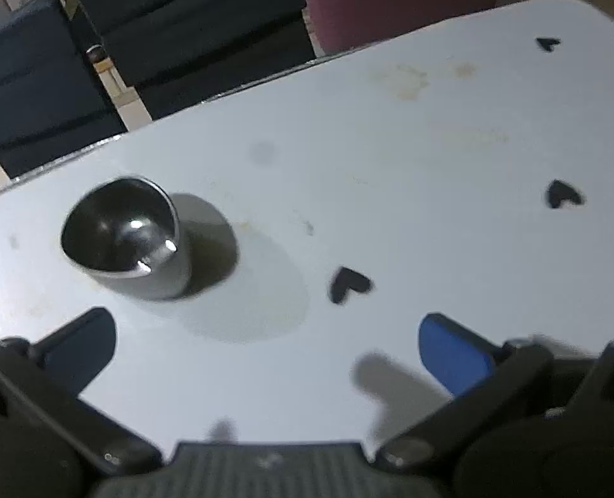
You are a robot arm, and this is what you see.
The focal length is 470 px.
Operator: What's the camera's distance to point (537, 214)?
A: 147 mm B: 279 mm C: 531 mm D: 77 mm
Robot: B
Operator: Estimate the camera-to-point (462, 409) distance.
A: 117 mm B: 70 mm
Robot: B
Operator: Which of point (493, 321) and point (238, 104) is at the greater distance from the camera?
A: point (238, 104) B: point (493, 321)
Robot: A
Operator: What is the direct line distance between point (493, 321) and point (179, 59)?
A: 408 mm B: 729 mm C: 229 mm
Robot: B
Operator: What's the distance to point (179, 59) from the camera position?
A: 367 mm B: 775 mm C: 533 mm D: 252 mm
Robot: B
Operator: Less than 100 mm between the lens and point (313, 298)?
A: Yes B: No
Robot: B
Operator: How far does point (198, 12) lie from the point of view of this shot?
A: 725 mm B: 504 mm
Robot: A
